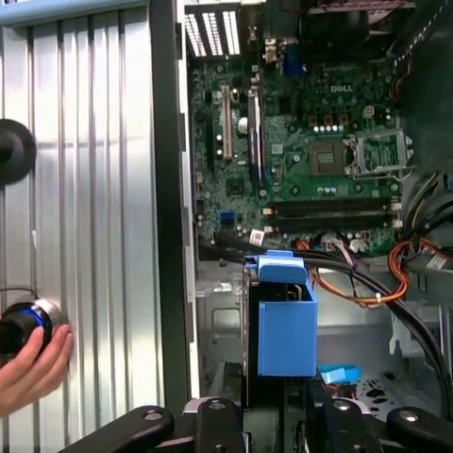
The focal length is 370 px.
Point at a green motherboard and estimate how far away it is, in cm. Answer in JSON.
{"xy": [328, 145], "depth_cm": 44.5}
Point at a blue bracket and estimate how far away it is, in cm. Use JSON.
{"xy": [286, 321], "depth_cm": 12.1}
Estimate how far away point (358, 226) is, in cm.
43.7
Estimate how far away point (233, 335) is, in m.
0.457
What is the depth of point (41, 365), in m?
0.426
